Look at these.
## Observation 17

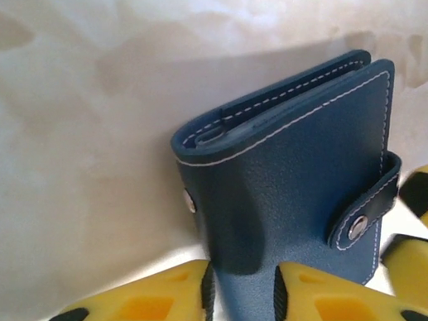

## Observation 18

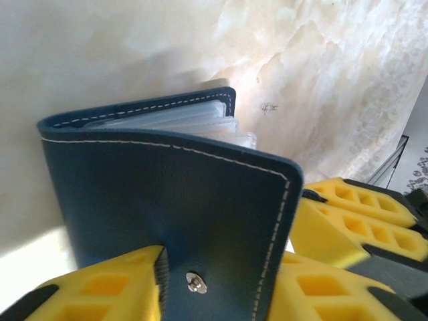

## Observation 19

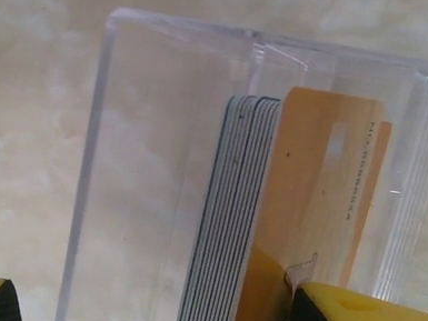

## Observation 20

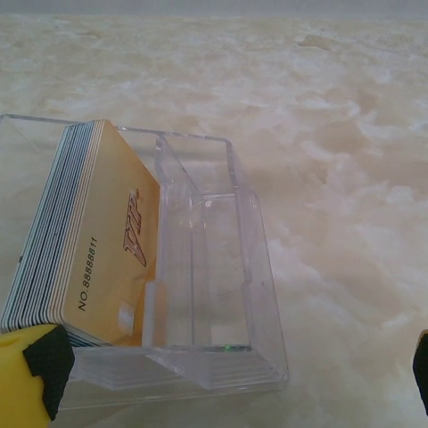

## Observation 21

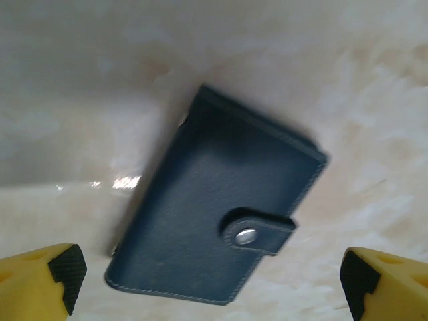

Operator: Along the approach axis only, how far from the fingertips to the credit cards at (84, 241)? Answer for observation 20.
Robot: 2.2 cm.
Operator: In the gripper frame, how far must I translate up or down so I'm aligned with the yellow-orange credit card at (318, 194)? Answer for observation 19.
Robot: Up by 2.0 cm.
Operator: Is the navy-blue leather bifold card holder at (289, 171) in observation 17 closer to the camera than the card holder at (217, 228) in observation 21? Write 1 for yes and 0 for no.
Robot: 1
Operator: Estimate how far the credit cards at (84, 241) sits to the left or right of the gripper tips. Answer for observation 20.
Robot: Left by 4.8 cm.
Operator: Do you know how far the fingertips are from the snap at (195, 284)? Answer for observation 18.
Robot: 1.5 cm.
